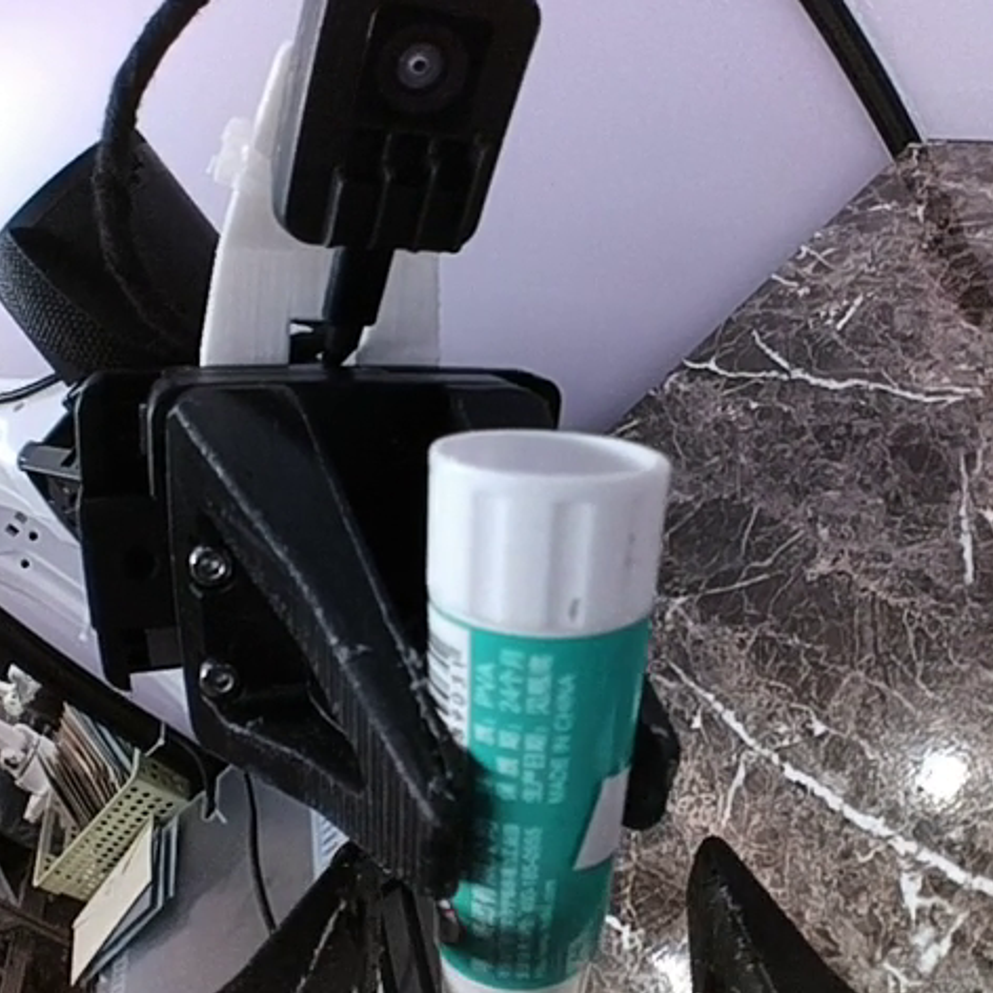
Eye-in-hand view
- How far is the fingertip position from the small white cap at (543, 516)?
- about 6.1 centimeters
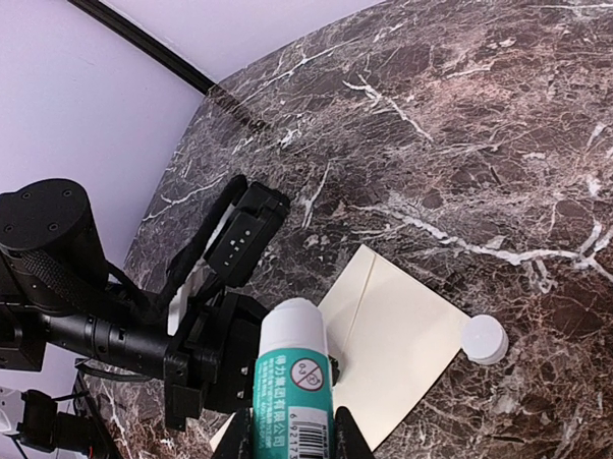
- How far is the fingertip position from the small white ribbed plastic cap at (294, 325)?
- about 2.9 centimeters
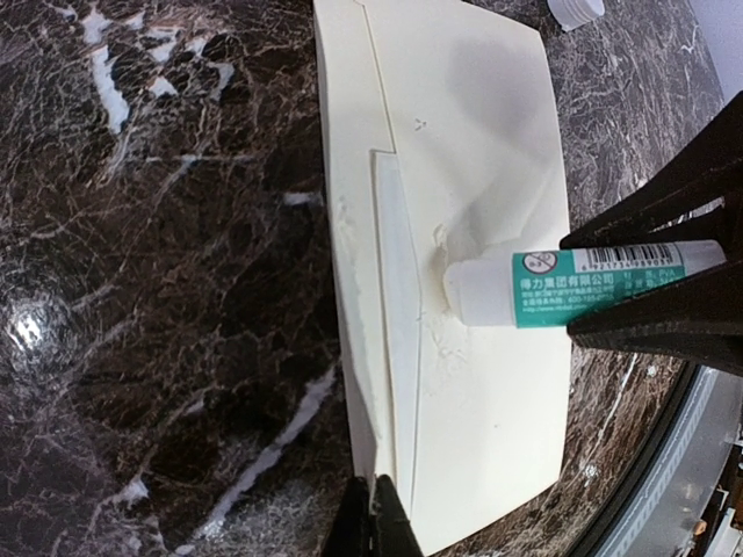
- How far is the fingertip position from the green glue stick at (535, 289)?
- about 7.0 centimeters
